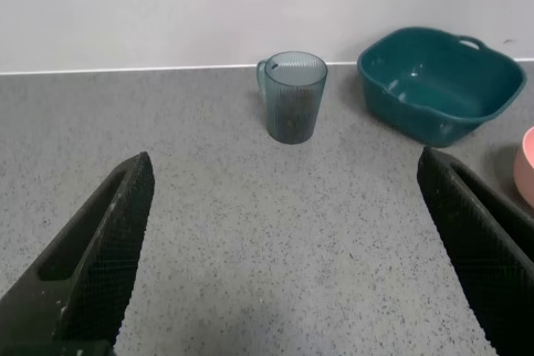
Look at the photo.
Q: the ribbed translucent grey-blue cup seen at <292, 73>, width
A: approx. 8.0 centimeters
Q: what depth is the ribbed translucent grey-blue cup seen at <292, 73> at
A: approx. 51.6 centimeters
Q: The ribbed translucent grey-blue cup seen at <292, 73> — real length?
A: approx. 13.0 centimeters
